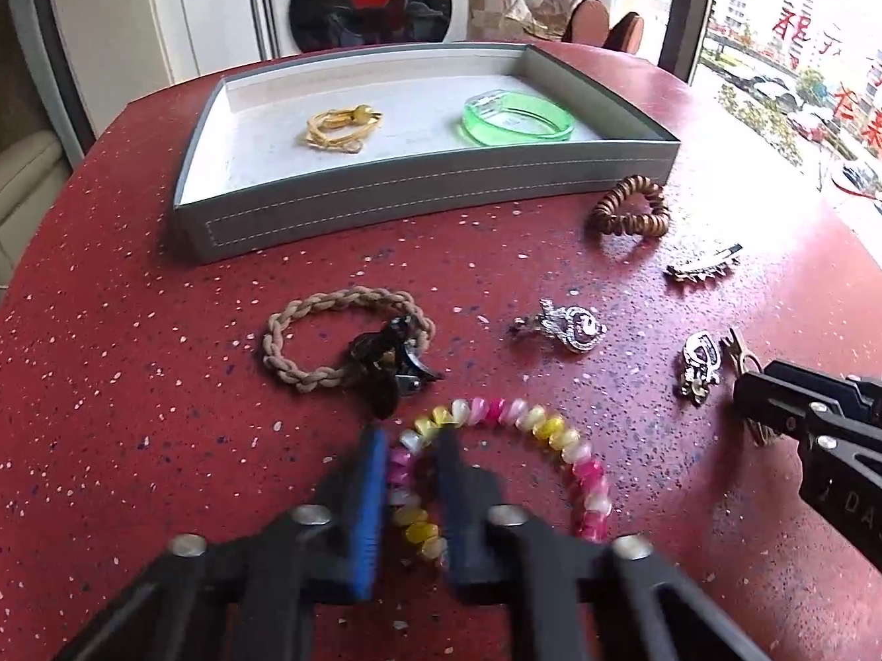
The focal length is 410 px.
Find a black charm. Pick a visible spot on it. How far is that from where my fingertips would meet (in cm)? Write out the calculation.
Where the fingertips would meet: pixel (409, 438), depth ≈ 13.1 cm
Black charm: pixel (393, 370), depth ≈ 12.9 cm
Ahead = object depth − fingertip depth = 12.9 − 13.1 = -0.2 cm
Right of the fingertips ≈ -0.5 cm
Down from the fingertips ≈ -2.3 cm
Distance = √(ahead² + right² + down²) = √((-0.2)² + (-0.5)² + (-2.3)²) = 2.4 cm
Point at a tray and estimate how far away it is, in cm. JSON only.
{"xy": [253, 188], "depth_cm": 16.0}
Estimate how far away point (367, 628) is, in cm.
9.7
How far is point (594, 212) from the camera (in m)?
0.194
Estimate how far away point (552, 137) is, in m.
0.222
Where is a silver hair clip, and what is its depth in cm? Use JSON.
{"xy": [572, 325], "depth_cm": 15.0}
